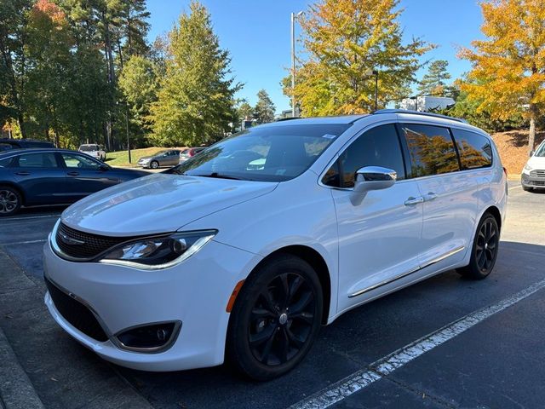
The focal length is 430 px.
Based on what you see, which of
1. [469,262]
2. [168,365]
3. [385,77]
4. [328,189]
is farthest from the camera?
[385,77]

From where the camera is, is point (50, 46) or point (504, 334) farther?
point (50, 46)

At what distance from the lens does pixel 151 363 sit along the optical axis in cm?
236

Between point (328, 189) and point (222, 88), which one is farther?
point (222, 88)

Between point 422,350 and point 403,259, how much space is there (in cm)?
75

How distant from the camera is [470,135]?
4.80 meters

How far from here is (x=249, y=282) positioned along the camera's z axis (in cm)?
254

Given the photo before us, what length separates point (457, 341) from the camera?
341cm

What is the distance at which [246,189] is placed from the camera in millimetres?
2834

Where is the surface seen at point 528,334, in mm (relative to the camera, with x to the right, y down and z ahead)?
(2095, 1063, 3553)

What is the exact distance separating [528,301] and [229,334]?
10.9 ft

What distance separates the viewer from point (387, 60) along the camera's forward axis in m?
22.2

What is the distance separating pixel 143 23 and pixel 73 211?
58627 millimetres

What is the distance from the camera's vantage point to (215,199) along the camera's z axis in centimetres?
266

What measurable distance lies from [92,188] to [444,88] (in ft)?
175

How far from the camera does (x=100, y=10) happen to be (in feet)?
165

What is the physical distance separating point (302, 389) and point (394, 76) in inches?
880

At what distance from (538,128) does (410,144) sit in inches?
1026

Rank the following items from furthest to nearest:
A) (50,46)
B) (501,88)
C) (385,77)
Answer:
(50,46), (385,77), (501,88)

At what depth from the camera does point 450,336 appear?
11.4ft

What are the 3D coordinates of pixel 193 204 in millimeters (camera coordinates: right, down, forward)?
(-473, 3, 2607)

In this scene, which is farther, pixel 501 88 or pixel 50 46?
pixel 50 46

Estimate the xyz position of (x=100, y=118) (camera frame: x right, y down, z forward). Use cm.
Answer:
(-1673, -843, 4231)
